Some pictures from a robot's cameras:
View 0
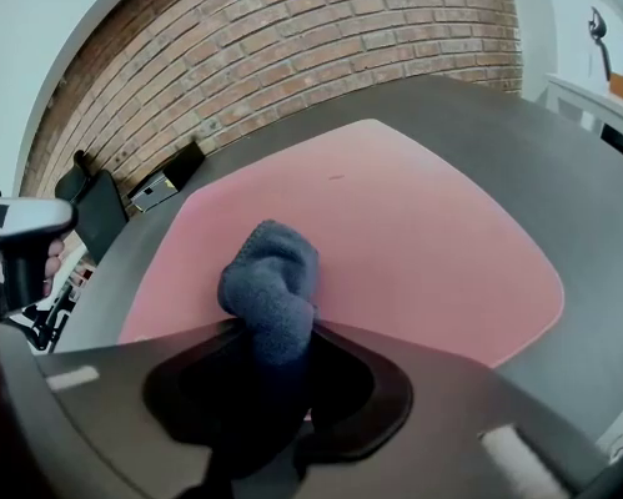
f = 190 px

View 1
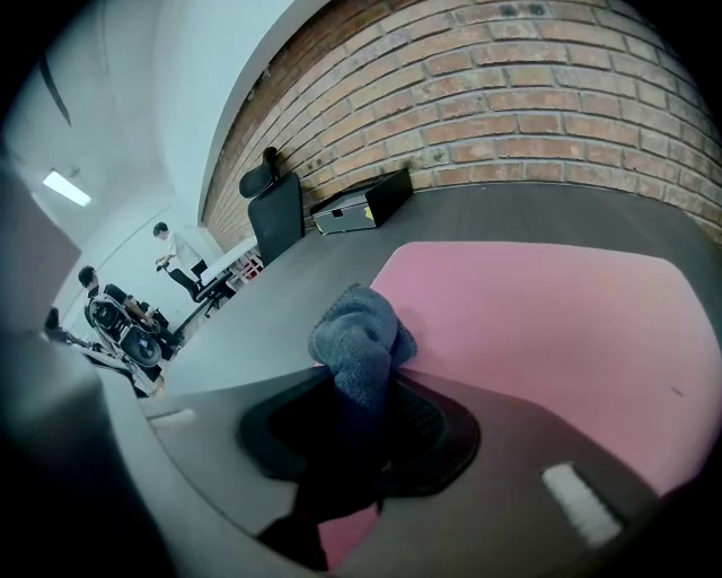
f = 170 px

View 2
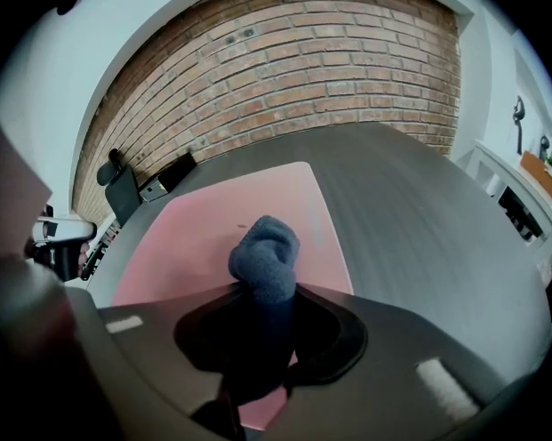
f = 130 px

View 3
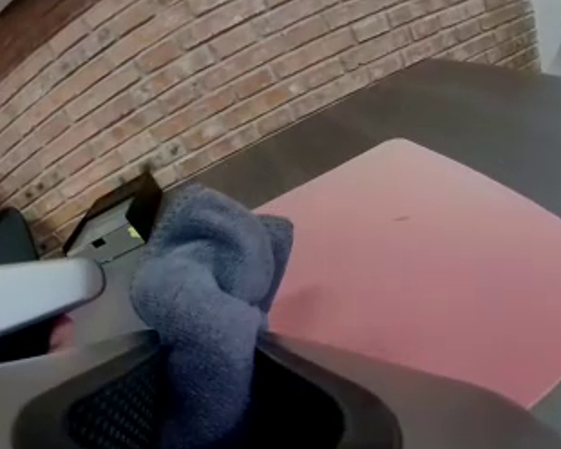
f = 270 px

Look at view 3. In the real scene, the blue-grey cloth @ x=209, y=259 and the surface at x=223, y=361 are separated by 4.0 centimetres, point to point.
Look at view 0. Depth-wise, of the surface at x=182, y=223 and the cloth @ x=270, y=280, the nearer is the cloth @ x=270, y=280.
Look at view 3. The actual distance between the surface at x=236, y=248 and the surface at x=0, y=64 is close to 89.4 centimetres.
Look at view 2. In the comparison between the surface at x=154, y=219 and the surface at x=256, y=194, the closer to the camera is the surface at x=256, y=194.
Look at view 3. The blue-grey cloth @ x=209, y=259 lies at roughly 10.8 centimetres from the camera.
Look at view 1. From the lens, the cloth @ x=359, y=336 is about 9.5 centimetres away.
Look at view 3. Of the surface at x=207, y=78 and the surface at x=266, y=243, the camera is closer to the surface at x=266, y=243.
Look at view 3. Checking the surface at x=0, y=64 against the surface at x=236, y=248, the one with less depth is the surface at x=236, y=248.
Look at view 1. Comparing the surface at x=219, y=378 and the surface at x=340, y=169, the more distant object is the surface at x=340, y=169.
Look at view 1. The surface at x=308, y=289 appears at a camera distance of 27.1 centimetres.
